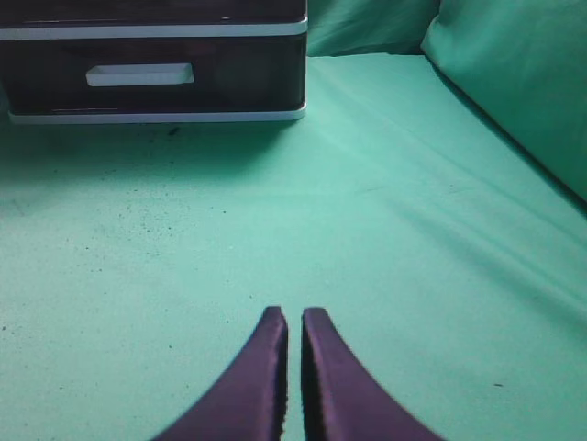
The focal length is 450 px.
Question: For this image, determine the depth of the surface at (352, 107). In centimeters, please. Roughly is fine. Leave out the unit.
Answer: 50

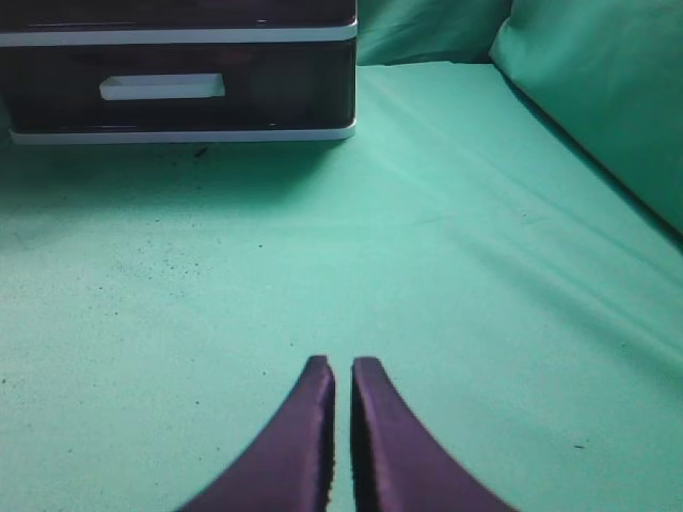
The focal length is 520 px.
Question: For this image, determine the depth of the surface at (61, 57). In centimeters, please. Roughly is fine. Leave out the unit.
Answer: 45

